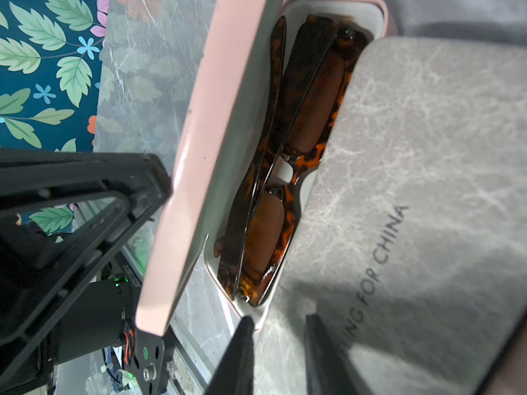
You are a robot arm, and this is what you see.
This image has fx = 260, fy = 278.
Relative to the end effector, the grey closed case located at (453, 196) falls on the right.
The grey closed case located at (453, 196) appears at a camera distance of 7 cm.
